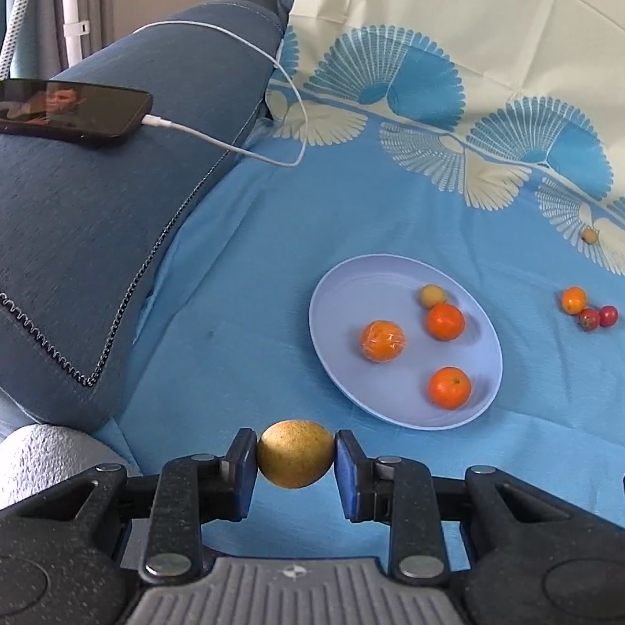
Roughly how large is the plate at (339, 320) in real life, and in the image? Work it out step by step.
Real span ≈ 19.4 cm
Edge pixels: (317, 284), (492, 401)
Span in the image = √((492 - 317)² + (401 - 284)²) = 211 px
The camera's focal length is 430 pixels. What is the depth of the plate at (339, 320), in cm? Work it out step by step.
Depth = focal length · real span / span in the image = 430 · 19.4 / 211 = 39.5 cm
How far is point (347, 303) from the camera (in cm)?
40.6
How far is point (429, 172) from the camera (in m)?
0.57
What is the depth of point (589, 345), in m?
0.46
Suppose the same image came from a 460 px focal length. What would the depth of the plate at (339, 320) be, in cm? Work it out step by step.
Depth = focal length · real span / span in the image = 460 · 19.4 / 211 = 42.3 cm
